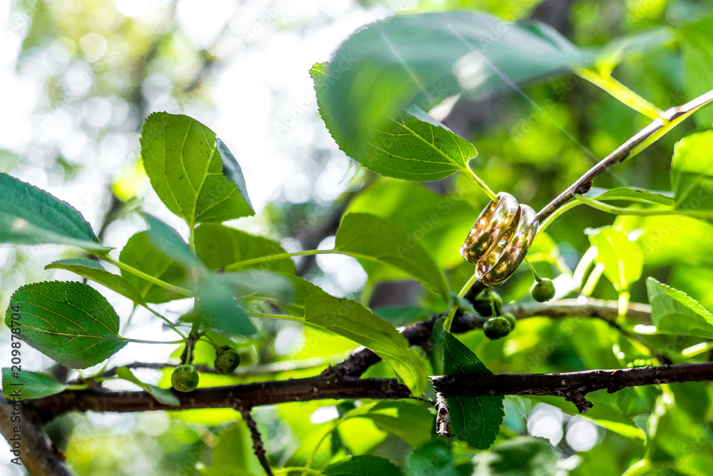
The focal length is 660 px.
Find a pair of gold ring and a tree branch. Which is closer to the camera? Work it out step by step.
Pair of gold ring: pixel (500, 239), depth ~ 15.4 cm
Tree branch: pixel (334, 374), depth ~ 18.0 cm
Compare the depths: 15.4 < 18.0
Closer: pair of gold ring
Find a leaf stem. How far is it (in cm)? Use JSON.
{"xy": [277, 257], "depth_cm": 17.5}
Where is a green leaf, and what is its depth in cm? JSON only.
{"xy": [433, 65], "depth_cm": 10.6}
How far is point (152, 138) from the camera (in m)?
0.161
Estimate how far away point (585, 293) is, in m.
0.217
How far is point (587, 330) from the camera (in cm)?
24.1
